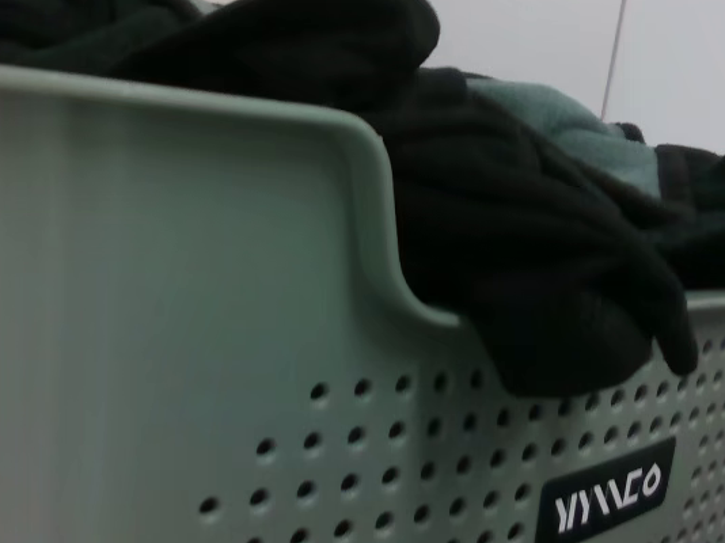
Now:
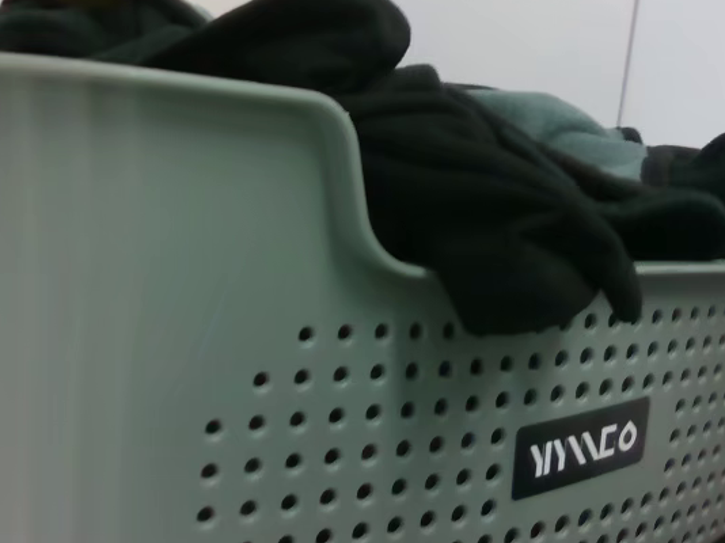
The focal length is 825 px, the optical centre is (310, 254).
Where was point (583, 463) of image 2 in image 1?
[606, 513]
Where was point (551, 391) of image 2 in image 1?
[580, 439]
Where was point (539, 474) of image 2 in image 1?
[562, 529]
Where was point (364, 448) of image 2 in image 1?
[379, 517]
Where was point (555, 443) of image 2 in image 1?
[580, 494]
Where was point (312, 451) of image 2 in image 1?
[321, 524]
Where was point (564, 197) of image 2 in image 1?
[623, 237]
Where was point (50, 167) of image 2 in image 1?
[16, 204]
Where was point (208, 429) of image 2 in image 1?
[202, 508]
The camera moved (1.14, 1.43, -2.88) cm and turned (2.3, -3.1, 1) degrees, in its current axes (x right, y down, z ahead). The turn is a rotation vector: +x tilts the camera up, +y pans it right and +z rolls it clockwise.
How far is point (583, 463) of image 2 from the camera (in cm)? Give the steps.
Same point in image 1: (606, 513)
Lens distortion: small
Without the rotation = (606, 513) rotated by (-2.3, 3.1, -1) degrees = (667, 550)
Disparity in y = 550 - 463 = 87 px
Pixels from centre = 550 - 254 = 296 px
Depth = (focal length * move down - pixels from centre * move ahead) / disparity = (825 * 1.43 - 296 * (-2.88)) / 87 = (1179.75 - (-852.48)) / 87 = 2032.23 / 87 = 23.4 cm
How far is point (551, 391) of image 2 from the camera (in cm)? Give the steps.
Same point in image 1: (580, 439)
Lens distortion: small
Without the rotation = (580, 439) rotated by (-2.3, 3.1, -1) degrees = (637, 473)
Disparity in x = 637 - 551 = 86 px
Pixels from centre = 637 - 310 = 327 px
Depth = (focal length * move right - pixels from centre * move ahead) / disparity = (825 * 1.14 - 327 * (-2.88)) / 86 = (940.5 - (-941.76)) / 86 = 1882.26 / 86 = 21.9 cm
